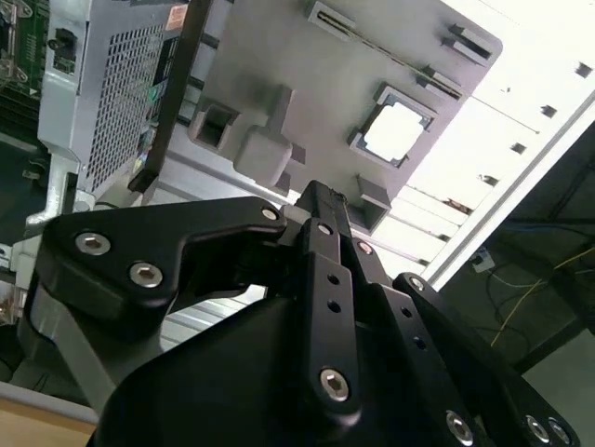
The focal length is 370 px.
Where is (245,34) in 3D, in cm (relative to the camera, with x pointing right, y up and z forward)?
(-4.3, 15.8, 31.1)

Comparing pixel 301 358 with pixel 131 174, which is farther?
pixel 131 174

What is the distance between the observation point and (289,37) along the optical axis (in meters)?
0.310

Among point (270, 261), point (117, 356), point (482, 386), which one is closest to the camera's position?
point (117, 356)

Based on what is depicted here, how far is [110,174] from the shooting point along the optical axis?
0.910ft

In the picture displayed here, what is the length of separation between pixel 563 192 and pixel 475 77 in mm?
1183

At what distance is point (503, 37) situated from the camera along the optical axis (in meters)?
0.310

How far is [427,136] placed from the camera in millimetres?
349

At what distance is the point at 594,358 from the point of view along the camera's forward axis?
59.58 inches

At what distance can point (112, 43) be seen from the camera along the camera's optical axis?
0.194 meters

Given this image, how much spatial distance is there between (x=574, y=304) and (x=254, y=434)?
1632 millimetres

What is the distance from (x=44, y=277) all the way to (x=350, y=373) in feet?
0.197

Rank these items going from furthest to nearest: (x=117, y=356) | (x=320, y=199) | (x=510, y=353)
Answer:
(x=510, y=353), (x=320, y=199), (x=117, y=356)

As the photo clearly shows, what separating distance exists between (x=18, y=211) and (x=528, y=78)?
446 millimetres

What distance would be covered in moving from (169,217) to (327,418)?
5.7 cm

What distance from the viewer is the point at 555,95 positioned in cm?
33.3

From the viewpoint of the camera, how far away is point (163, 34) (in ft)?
0.866

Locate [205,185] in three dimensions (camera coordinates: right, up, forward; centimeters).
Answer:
(-9.7, 3.8, 39.5)

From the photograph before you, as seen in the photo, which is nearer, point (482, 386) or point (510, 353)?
point (482, 386)

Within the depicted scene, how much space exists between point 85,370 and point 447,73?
0.343 m

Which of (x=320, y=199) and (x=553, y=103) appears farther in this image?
(x=553, y=103)

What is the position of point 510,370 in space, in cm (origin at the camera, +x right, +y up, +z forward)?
(5.4, -3.7, 9.2)

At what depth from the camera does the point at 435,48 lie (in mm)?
310
